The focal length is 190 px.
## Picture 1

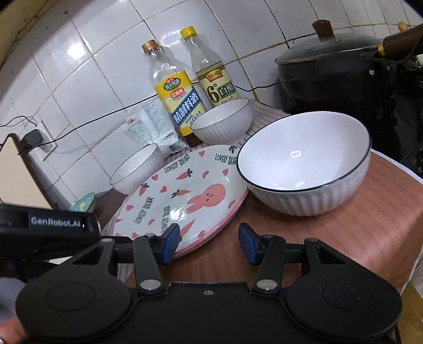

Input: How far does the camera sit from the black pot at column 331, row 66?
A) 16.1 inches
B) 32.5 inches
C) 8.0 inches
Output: C)
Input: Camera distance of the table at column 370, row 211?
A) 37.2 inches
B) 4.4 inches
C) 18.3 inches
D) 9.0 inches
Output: B)
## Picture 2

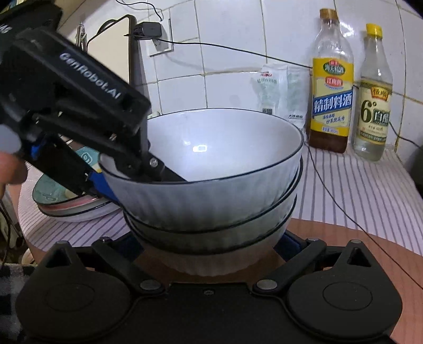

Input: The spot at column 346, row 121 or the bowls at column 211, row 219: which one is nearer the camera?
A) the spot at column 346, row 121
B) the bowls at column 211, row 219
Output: B)
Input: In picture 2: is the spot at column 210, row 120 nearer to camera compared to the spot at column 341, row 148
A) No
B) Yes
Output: B)
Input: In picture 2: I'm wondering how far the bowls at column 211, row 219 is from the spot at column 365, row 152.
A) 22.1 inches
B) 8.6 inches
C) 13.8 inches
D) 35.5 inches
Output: C)
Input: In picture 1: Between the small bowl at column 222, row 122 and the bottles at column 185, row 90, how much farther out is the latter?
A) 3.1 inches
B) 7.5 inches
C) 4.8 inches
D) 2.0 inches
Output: A)
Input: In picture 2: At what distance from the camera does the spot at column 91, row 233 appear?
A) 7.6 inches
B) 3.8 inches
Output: A)
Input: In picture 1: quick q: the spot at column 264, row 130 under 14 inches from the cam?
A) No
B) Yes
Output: B)
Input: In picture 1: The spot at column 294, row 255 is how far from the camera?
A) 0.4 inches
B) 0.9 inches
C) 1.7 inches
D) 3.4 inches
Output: D)
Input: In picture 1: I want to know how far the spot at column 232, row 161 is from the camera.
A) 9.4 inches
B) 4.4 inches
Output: A)
